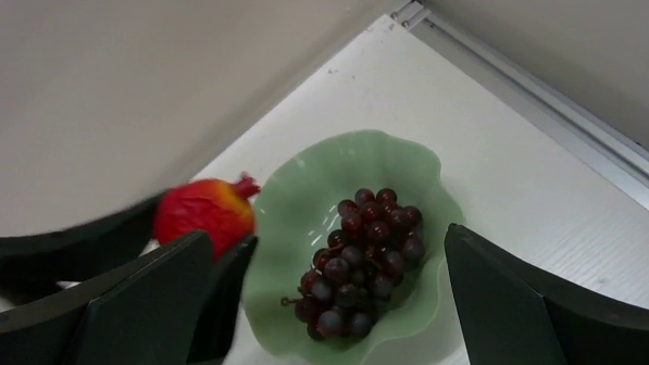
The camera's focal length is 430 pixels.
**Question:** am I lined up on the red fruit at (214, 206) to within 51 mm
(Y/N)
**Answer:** N

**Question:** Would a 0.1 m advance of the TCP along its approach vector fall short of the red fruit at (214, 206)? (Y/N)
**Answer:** N

